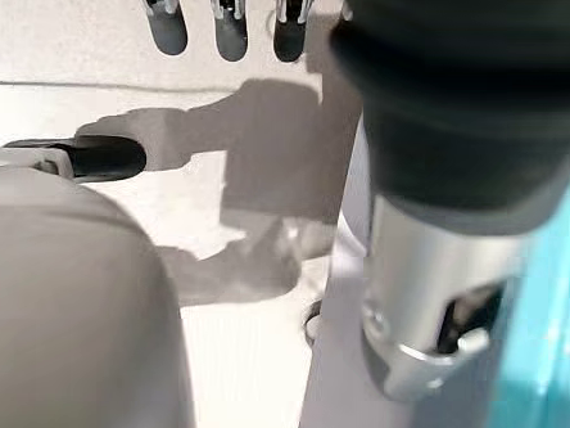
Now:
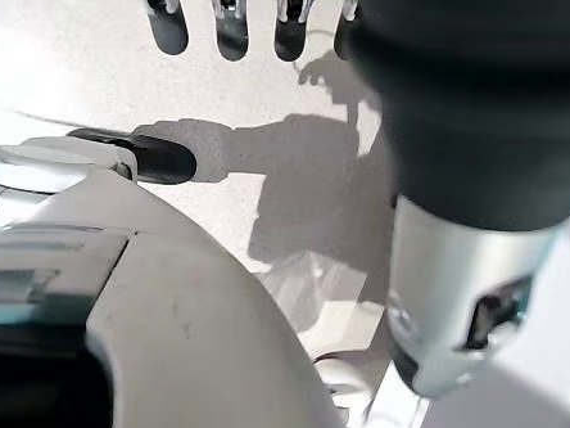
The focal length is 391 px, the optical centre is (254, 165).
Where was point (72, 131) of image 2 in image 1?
[7, 143]
